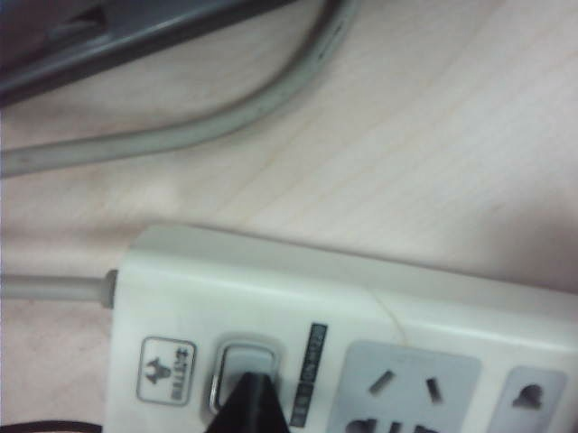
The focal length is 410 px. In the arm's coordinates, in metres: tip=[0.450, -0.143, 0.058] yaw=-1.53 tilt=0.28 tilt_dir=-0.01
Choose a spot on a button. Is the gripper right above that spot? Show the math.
Button: pixel (241, 370)
Going straight down, the gripper lands at: (266, 312)
Offset right in the picture ≈ -0.004 m
Offset up in the picture ≈ 0.004 m
Picture right, in the arm's axes = (cos(yaw), sin(yaw)) = (cos(-1.53), sin(-1.53)) = (0.041, -0.999)
Picture up, in the arm's axes = (-sin(yaw), cos(yaw)) = (0.999, 0.041)
Move = offset right · picture right + offset up · picture up = -0.004 · (0.041, -0.999) + 0.004 · (0.999, 0.041) = (0.004, 0.004) m
Goal = tip + move = (0.450, -0.143) + (0.004, 0.004) = (0.454, -0.139) m
Length of the move = √(0.004² + 0.004²) = 0.006 m
Lined up (within 0.02 m)? 0.006 < 0.02, so yes
